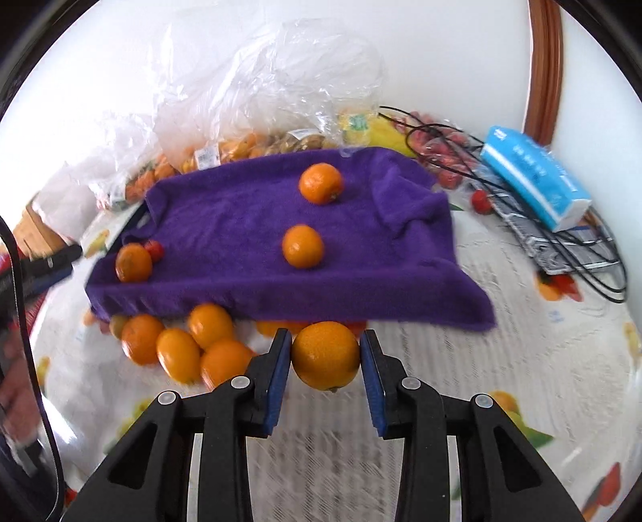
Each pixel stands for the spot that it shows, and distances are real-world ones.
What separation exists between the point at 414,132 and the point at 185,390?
398mm

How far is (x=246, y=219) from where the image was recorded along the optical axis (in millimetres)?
250

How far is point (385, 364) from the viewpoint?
0.088 metres

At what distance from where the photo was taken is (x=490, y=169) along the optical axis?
0.254 m

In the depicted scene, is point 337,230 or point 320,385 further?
point 337,230

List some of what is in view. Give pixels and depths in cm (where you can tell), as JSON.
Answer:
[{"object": "purple towel", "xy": [241, 225], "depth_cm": 24.4}, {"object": "blue tissue pack", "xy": [534, 177]}]

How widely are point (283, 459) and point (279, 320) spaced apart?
0.095 m

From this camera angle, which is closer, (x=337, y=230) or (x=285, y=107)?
(x=337, y=230)

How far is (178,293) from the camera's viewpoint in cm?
15.6

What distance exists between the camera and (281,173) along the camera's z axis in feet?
0.961

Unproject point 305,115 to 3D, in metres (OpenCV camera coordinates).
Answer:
(-0.027, -0.211, 0.282)

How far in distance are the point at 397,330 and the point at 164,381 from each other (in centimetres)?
17.8

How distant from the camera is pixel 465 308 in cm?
15.3

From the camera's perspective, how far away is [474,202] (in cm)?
23.8

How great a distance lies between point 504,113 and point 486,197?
349 mm

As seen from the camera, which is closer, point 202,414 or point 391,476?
point 202,414

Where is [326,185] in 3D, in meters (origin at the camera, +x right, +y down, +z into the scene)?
(0.000, -0.085, 0.231)

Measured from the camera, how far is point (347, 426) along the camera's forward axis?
125 mm
